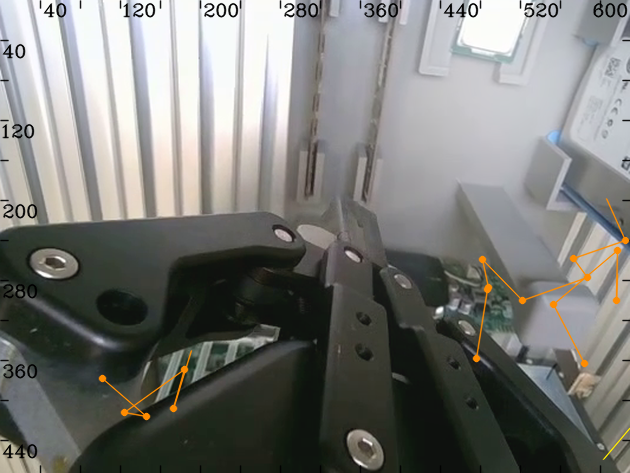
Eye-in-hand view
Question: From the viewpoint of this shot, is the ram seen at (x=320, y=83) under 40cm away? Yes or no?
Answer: yes

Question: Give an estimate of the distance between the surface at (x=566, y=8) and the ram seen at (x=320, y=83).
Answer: approximately 14.3cm

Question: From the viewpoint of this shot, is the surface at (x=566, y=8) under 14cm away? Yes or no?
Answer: no

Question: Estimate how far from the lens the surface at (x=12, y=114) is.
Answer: approximately 30.2cm

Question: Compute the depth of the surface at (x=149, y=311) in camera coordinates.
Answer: approximately 7.0cm

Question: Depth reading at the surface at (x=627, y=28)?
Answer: approximately 23.5cm

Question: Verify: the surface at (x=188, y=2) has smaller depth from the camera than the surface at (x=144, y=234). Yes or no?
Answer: no

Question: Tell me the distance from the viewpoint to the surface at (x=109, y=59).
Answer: approximately 28.3cm

